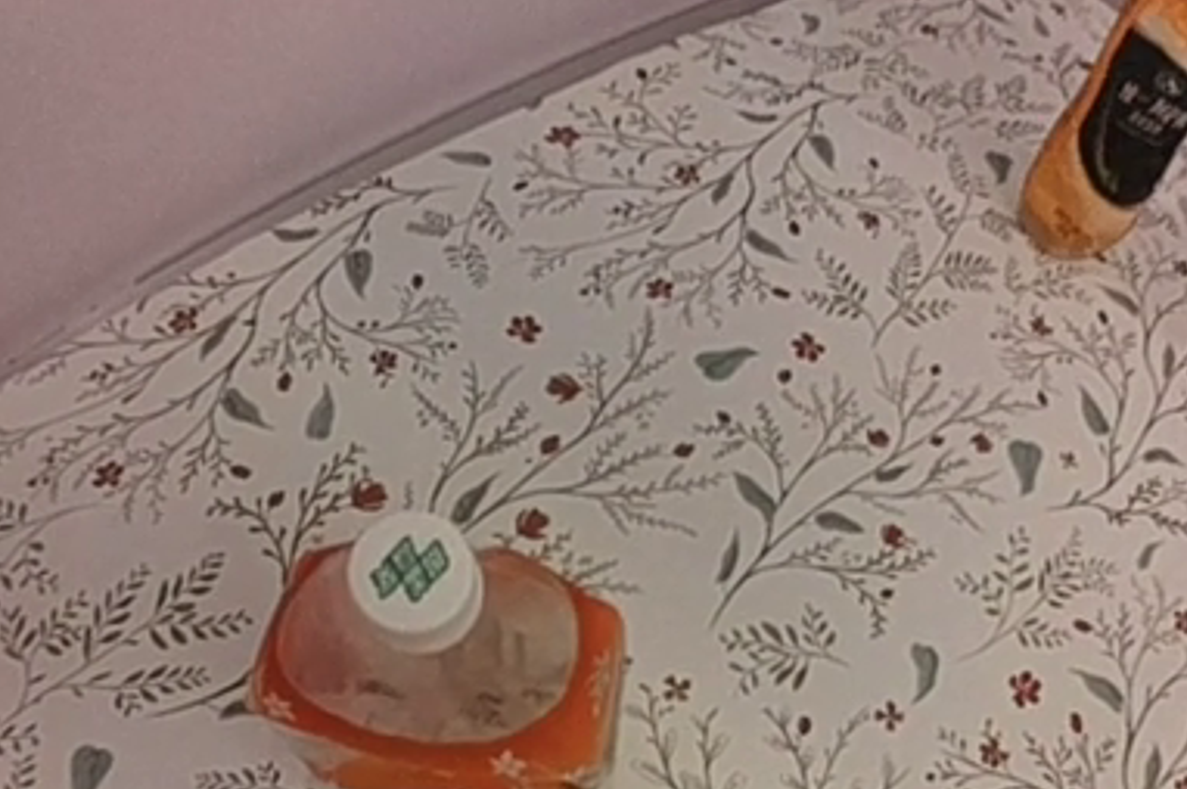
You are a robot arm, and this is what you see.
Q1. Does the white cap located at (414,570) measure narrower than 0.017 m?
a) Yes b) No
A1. b

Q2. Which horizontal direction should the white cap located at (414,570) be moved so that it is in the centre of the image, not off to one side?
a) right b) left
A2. a

